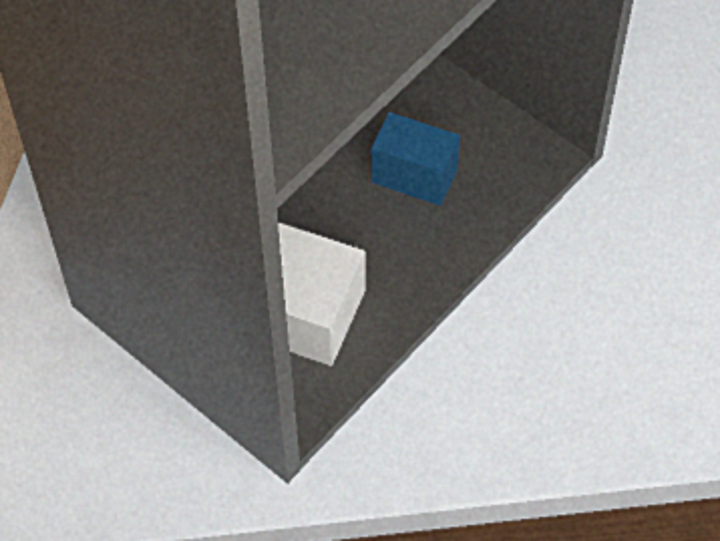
The distance of the surface at (300, 220) from the block at (415, 159) is about 80 millimetres.
The distance of the surface at (391, 369) from the surface at (586, 121) is about 193 millimetres.
The distance of the surface at (588, 439) from the surface at (469, 200) is about 166 millimetres.
The distance of the surface at (513, 248) from the surface at (439, 485) is about 161 millimetres.
